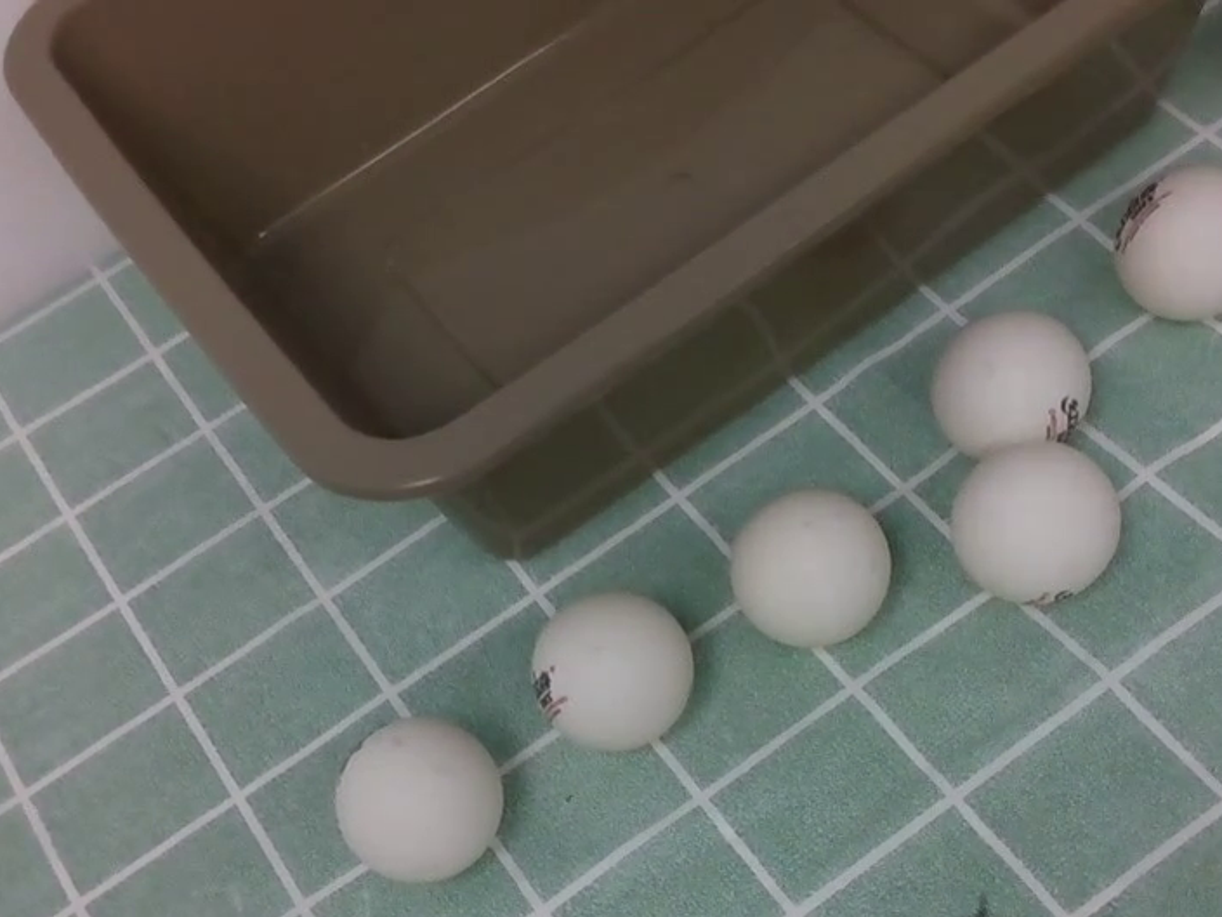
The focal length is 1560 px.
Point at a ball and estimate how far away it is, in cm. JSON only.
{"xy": [422, 787], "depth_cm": 36.5}
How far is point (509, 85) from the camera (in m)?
0.53
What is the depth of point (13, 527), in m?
0.47
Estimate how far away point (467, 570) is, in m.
0.43
